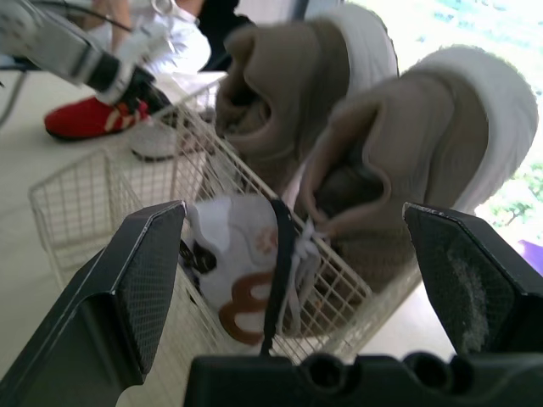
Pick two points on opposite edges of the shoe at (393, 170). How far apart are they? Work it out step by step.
True size ≈ 13.6 cm
Opposite edges: (324, 235), (507, 64)
Size in pixels = √((507 − 324)² + (235 − 64)²) = 250 px
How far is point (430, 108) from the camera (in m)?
0.15
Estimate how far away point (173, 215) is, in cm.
9.3
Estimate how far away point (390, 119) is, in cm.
15.2
